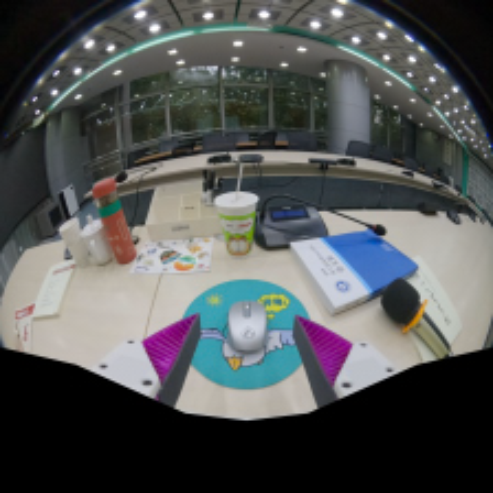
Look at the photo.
Could a parallel gripper set to 6.9cm close around the mouse located at (247,320)?
=> yes
Given the blue book and the mouse located at (247,320), return the one closer to the camera.
=> mouse
